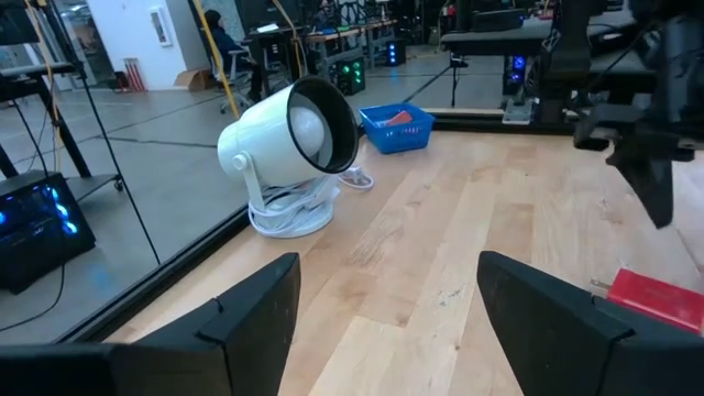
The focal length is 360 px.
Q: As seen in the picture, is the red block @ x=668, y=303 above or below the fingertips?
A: Below.
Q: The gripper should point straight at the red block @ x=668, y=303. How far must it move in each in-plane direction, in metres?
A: 0.225 m to the right; 0.107 m down.
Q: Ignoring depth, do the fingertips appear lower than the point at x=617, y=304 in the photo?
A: No.
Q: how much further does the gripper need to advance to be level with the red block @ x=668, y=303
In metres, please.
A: 0.127 m.
